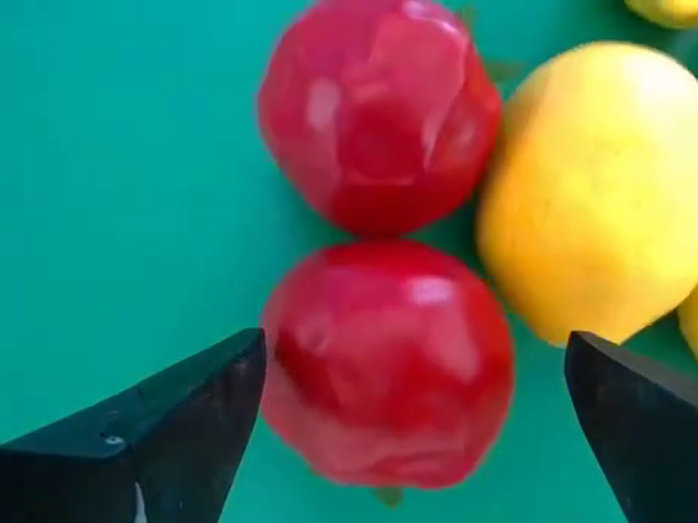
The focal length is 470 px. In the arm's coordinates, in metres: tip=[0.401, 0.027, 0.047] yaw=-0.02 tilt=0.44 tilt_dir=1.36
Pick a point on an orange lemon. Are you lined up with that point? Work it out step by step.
Orange lemon: at (599, 211)
Spot straight below the gripper: (421, 348)
Offset right in the picture ~ 0.043 m
Offset up in the picture ~ 0.032 m
Picture right, in the arm's axes = (cos(yaw), sin(yaw)) = (cos(-0.02), sin(-0.02)) = (1.000, -0.020)
Picture up, in the arm's axes = (-sin(yaw), cos(yaw)) = (0.020, 1.000)
Move = offset right * picture right + offset up * picture up = 0.043 * (1.000, -0.020) + 0.032 * (0.020, 1.000) = (0.044, 0.031) m
Goal = tip + move = (0.401, 0.027) + (0.044, 0.031) = (0.445, 0.058) m
Length of the move = sqrt(0.044**2 + 0.031**2) = 0.054 m
Lined up (within 0.02 m)? 0.054 >= 0.02, so no
